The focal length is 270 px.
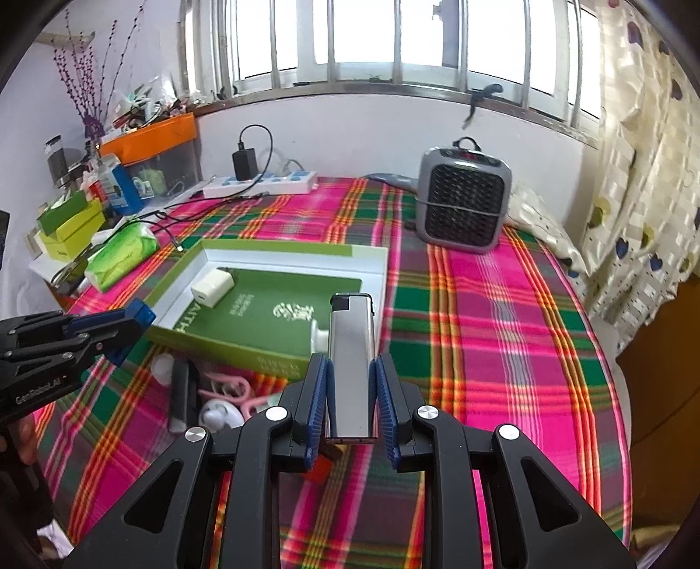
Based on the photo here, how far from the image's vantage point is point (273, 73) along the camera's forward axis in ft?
1.477

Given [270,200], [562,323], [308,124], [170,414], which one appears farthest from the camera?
[308,124]

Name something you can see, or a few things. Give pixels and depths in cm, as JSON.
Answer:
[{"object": "black bar", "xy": [180, 394], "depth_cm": 16.6}, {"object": "grey heater", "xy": [464, 206], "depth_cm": 29.4}, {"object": "silver lighter", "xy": [351, 363], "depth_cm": 12.1}]

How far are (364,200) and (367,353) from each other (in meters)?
0.395

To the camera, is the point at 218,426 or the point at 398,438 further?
the point at 218,426

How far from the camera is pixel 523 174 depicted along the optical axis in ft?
1.509

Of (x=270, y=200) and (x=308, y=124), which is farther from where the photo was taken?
(x=308, y=124)

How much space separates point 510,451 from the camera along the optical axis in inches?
2.18

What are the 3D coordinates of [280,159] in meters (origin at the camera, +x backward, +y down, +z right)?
(-0.586, -0.327, -0.166)

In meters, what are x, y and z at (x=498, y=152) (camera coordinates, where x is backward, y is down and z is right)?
(-0.452, -0.300, 0.319)

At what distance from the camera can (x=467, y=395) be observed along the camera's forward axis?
19.0 cm

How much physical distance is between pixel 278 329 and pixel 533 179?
1.966 ft

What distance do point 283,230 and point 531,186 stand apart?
0.538m

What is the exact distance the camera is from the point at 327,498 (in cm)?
13.8

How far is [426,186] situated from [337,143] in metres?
0.334

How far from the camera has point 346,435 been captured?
10.3 centimetres

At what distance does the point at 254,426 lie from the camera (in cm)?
7.1

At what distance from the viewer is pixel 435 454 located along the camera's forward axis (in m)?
0.060
